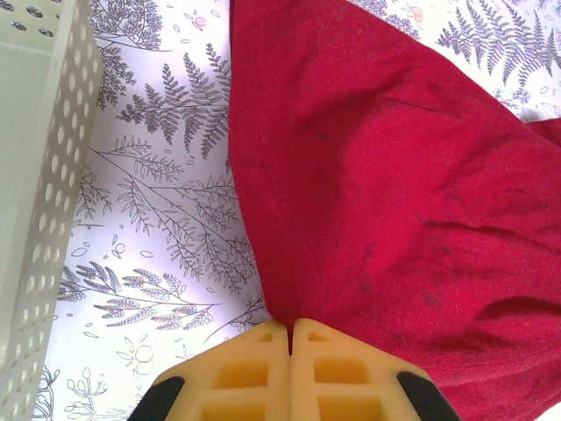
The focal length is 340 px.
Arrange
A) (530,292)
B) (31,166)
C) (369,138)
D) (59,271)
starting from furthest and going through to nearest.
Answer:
(530,292)
(369,138)
(59,271)
(31,166)

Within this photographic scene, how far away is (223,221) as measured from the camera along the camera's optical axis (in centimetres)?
23.7

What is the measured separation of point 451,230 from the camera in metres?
0.27

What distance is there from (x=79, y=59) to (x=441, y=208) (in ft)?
0.86

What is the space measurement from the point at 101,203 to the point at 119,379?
10.9cm

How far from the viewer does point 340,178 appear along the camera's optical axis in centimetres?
23.5

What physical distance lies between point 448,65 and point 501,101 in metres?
0.08

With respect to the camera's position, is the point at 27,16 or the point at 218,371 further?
the point at 27,16

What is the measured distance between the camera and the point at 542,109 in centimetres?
34.0

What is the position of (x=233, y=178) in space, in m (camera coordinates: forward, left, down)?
(0.228, 0.033, -0.022)

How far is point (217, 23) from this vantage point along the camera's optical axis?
0.26m

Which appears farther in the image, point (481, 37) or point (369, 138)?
point (481, 37)

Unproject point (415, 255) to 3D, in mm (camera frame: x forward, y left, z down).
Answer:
(255, -98, 33)

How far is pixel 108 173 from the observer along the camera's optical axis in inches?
8.80

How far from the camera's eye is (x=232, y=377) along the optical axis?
0.07m

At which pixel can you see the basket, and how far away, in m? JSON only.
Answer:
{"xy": [35, 175], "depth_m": 0.139}

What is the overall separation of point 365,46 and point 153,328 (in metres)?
0.26

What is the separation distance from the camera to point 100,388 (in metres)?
0.20
